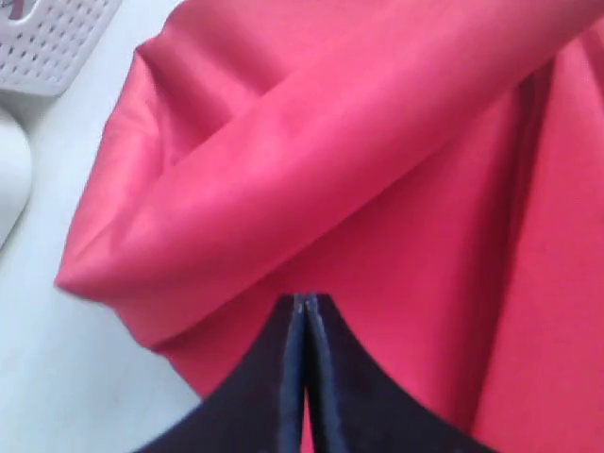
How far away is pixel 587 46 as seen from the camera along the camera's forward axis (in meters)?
0.20

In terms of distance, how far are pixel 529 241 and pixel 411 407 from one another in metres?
0.15

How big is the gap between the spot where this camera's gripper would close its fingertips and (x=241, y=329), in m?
0.12

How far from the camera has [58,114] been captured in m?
0.28

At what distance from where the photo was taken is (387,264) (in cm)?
21.9

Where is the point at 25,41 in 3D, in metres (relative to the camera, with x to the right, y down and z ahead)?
(-0.139, -0.083, 0.238)

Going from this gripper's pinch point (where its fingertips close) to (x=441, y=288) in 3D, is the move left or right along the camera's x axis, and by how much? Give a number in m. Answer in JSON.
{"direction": "right", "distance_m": 0.063}

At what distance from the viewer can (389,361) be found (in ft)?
0.71

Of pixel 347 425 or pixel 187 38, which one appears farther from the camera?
pixel 187 38

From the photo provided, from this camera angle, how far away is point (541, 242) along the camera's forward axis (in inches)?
7.74

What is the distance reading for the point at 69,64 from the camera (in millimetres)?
269

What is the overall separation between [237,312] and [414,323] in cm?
8.6

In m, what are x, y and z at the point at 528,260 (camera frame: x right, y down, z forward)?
(0.096, 0.023, 0.197)

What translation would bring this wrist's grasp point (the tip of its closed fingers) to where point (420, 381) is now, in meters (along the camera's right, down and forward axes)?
(0.053, 0.048, 0.093)

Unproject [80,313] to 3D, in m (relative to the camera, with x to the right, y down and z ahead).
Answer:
(-0.126, 0.062, 0.270)

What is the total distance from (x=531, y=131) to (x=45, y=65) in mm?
249

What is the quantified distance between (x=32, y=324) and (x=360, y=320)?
195 millimetres

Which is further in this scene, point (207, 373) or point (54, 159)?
point (54, 159)

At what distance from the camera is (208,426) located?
0.06 metres

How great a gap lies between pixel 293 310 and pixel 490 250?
0.446 feet

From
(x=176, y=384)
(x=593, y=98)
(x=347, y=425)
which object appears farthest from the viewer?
(x=176, y=384)

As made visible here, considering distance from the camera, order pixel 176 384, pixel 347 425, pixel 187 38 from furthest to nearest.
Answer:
pixel 176 384 → pixel 187 38 → pixel 347 425

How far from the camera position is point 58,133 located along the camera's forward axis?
0.28 metres

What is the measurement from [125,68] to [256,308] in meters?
0.16

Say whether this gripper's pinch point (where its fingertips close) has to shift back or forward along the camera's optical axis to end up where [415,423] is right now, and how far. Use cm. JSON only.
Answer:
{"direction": "back", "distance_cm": 5.5}

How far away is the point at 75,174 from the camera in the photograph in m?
0.27

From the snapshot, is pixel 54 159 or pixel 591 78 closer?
pixel 591 78
